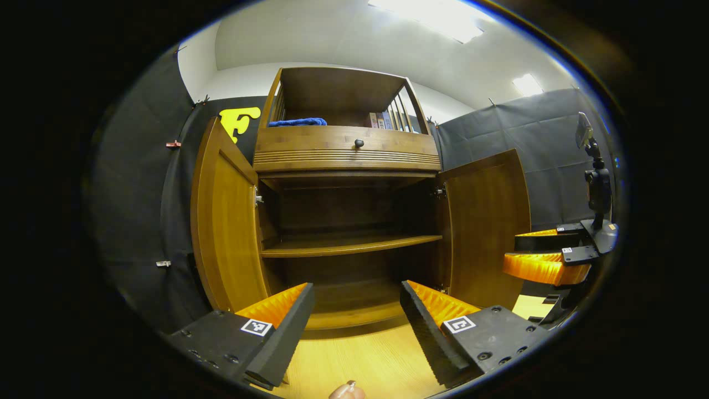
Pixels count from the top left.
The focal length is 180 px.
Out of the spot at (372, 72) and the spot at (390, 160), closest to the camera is the spot at (390, 160).
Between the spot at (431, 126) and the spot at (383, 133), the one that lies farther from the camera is the spot at (431, 126).
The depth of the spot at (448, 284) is 45.0 centimeters.
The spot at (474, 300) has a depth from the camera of 33.9 centimeters.
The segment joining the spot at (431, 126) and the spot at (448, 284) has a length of 140.3 centimeters.
